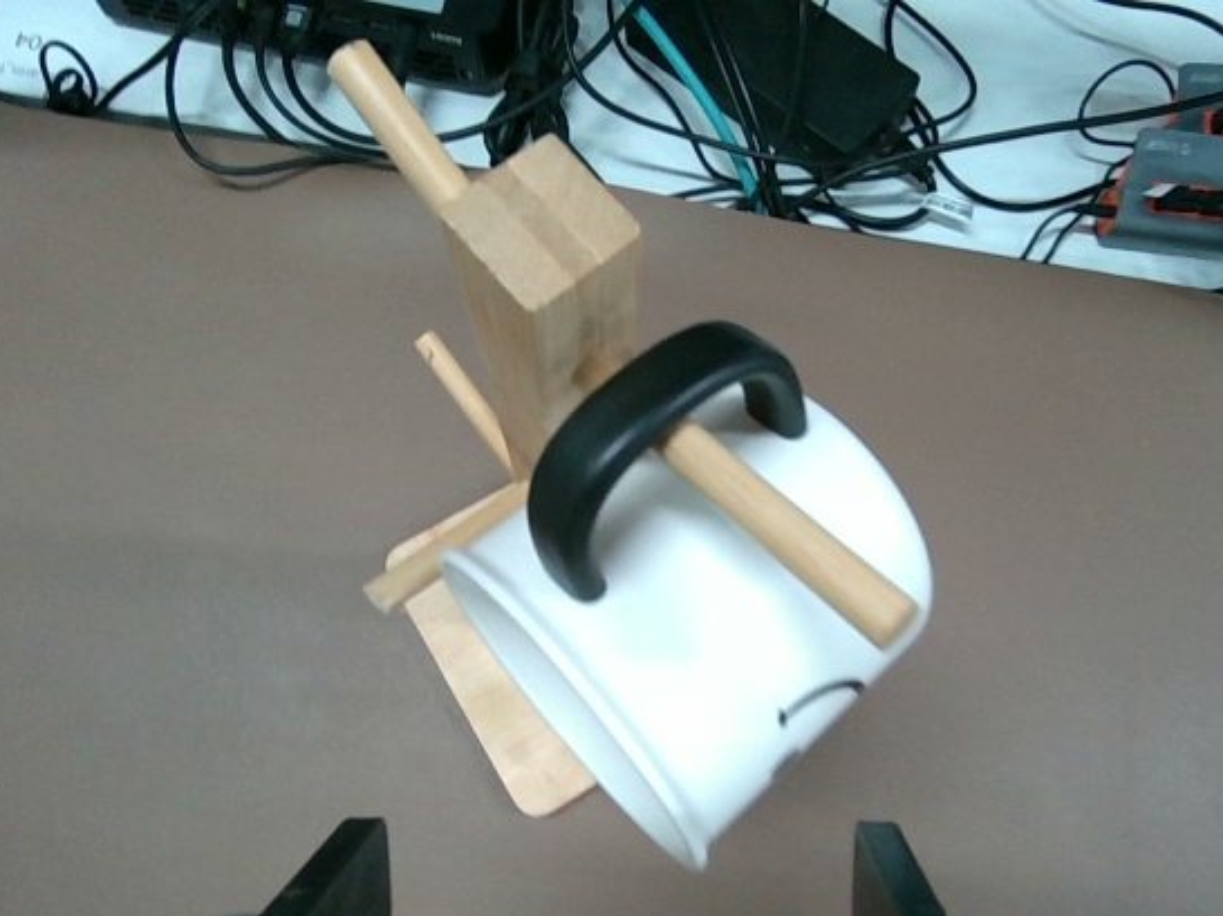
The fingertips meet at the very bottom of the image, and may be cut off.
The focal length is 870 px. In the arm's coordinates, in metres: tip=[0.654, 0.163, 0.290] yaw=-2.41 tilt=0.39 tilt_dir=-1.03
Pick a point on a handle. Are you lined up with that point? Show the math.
Handle: pixel (643, 437)
Going straight down, the gripper lands at: (615, 836)
Error right in the picture ≈ 0.005 m
Error up in the picture ≈ 0.074 m
Picture right, in the arm's axes = (cos(yaw), sin(yaw)) = (cos(-2.41), sin(-2.41)) = (-0.744, -0.668)
Picture up, in the arm's axes = (-sin(yaw), cos(yaw)) = (0.668, -0.744)
Move = error right × picture right + error up × picture up = 0.005 × (-0.744, -0.668) + 0.074 × (0.668, -0.744) = (0.046, -0.058) m
Target = tip + move = (0.654, 0.163) + (0.046, -0.058) = (0.700, 0.105) m
Distance to move = √(0.046² + (-0.058)²) = 0.074 m
Lined up (within 0.02 m)? 0.074 ≥ 0.02, so no
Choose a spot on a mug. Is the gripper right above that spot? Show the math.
Mug: pixel (713, 637)
Going straight down, the gripper lands at: (615, 836)
Error right in the picture ≈ 0.019 m
Error up in the picture ≈ 0.046 m
Picture right, in the arm's axes = (cos(yaw), sin(yaw)) = (cos(-2.41), sin(-2.41)) = (-0.744, -0.668)
Picture up, in the arm's axes = (-sin(yaw), cos(yaw)) = (0.668, -0.744)
Move = error right × picture right + error up × picture up = 0.019 × (-0.744, -0.668) + 0.046 × (0.668, -0.744) = (0.017, -0.047) m
Target = tip + move = (0.654, 0.163) + (0.017, -0.047) = (0.671, 0.116) m
Distance to move = √(0.017² + (-0.047)²) = 0.050 m
Lined up (within 0.02 m)? 0.050 ≥ 0.02, so no
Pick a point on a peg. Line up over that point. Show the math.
Peg: pixel (791, 527)
Going straight down, the gripper lands at: (615, 836)
Error right in the picture ≈ 0.028 m
Error up in the picture ≈ 0.055 m
Picture right, in the arm's axes = (cos(yaw), sin(yaw)) = (cos(-2.41), sin(-2.41)) = (-0.744, -0.668)
Picture up, in the arm's axes = (-sin(yaw), cos(yaw)) = (0.668, -0.744)
Move = error right × picture right + error up × picture up = 0.028 × (-0.744, -0.668) + 0.055 × (0.668, -0.744) = (0.016, -0.060) m
Target = tip + move = (0.654, 0.163) + (0.016, -0.060) = (0.670, 0.103) m
Distance to move = √(0.016² + (-0.060)²) = 0.062 m
Already lined up (within 0.02 m)? 0.062 ≥ 0.02, so no
